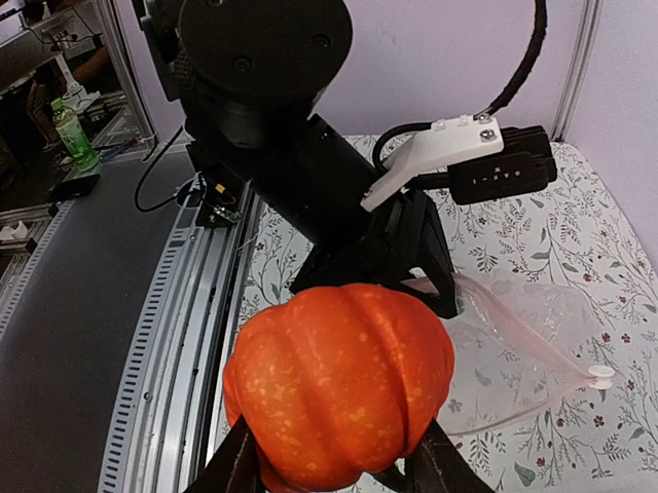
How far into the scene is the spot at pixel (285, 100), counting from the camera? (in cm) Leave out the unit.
10.0
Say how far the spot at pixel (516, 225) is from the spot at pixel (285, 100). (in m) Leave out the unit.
0.540
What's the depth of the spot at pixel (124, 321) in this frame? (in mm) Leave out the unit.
460
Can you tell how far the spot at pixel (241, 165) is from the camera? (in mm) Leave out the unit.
169
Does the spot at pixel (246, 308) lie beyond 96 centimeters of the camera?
No.
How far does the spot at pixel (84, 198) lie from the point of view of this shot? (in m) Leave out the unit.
0.685
